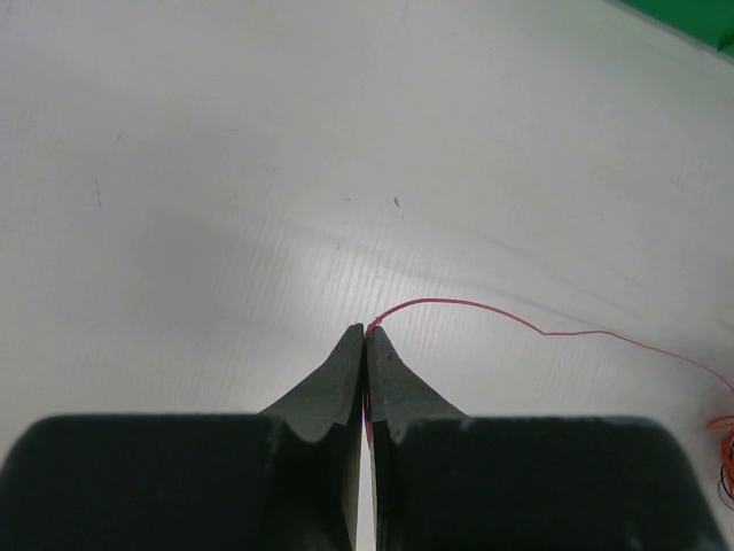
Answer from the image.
Please give distance of the spot at pixel (406, 186) from the spot at pixel (631, 286).
A. 0.116 meters B. 0.198 meters
B. 0.198 meters
I'm trying to figure out if the spot at pixel (631, 286) or the spot at pixel (130, 371) is closer to the camera. Which?
A. the spot at pixel (130, 371) B. the spot at pixel (631, 286)
A. the spot at pixel (130, 371)
What's the as-the-crow-flies distance from the spot at pixel (130, 371) to the spot at pixel (305, 119)?
A. 0.194 meters B. 0.362 meters C. 0.103 meters
A. 0.194 meters
Guess how far the spot at pixel (305, 119) is from the lens.
A. 0.622 meters B. 0.288 meters
B. 0.288 meters
From where the camera is, is the spot at pixel (115, 203) the more distant one compared to the spot at pixel (430, 215)?
A. No B. Yes
A. No
Could you estimate how far the spot at pixel (406, 186) is from the camera?
A. 0.306 meters B. 0.612 meters C. 1.226 meters
A. 0.306 meters
I want to know how far the spot at pixel (430, 215) is from the spot at pixel (115, 203).
A. 0.386 meters B. 0.200 meters
B. 0.200 meters
Depth reading at the spot at pixel (452, 210)?
A. 0.201 meters B. 0.314 meters
B. 0.314 meters
